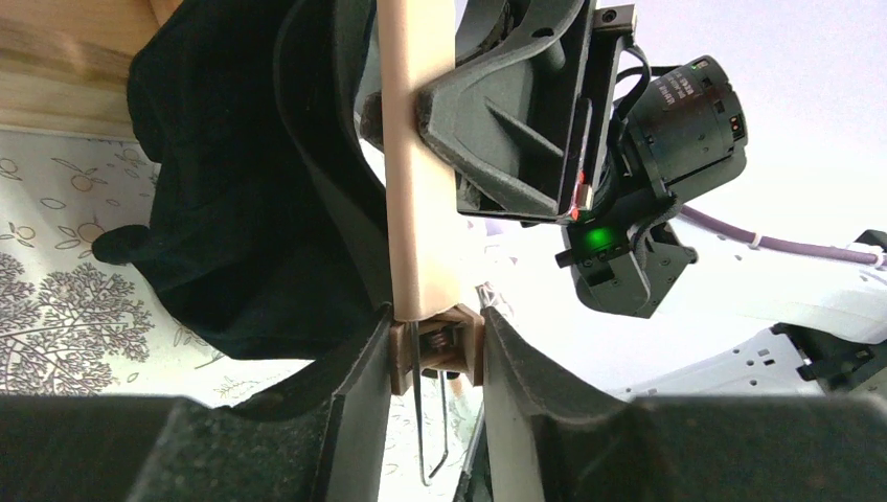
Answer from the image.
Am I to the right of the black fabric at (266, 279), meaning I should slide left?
Yes

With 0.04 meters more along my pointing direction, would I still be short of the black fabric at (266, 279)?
Yes

